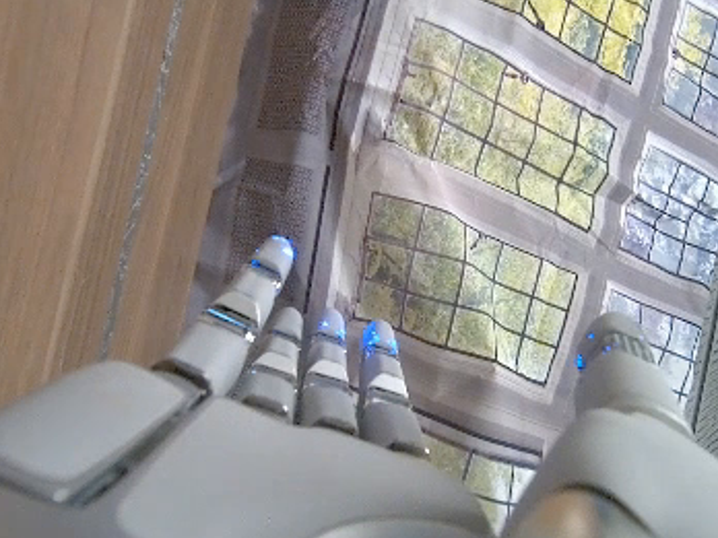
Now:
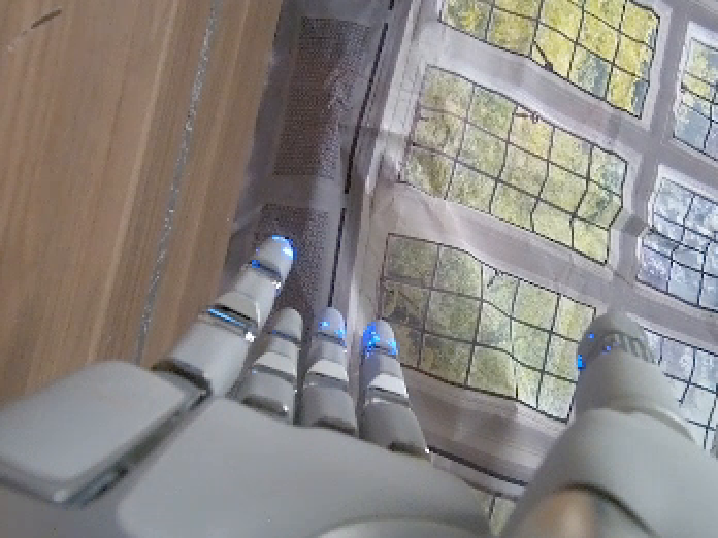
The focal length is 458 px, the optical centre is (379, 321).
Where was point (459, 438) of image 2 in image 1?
[437, 397]
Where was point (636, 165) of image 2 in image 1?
[624, 132]
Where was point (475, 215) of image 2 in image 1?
[460, 176]
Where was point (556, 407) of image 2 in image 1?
[534, 370]
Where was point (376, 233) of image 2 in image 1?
[360, 192]
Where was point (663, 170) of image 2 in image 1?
[650, 137]
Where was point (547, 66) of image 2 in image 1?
[539, 25]
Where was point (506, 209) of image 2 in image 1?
[492, 171]
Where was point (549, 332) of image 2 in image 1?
[531, 297]
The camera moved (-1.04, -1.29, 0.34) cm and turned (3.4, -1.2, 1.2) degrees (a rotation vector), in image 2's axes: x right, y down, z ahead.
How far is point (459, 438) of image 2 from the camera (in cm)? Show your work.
In image 1: (437, 397)
Lens distortion: small, but non-square pixels can throw off triangulation
Depth by eye ≈ 62.7 cm
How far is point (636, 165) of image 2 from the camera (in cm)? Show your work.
In image 1: (624, 132)
Lens distortion: small, but non-square pixels can throw off triangulation
Depth by eye ≈ 71.9 cm
